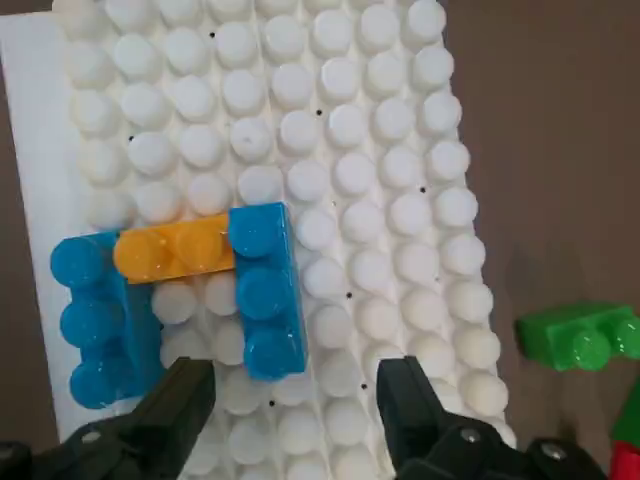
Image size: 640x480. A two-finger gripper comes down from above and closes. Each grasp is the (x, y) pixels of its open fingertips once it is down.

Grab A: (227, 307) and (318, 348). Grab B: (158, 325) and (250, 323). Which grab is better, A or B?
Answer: A

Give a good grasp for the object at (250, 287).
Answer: [[197, 299], [324, 251]]

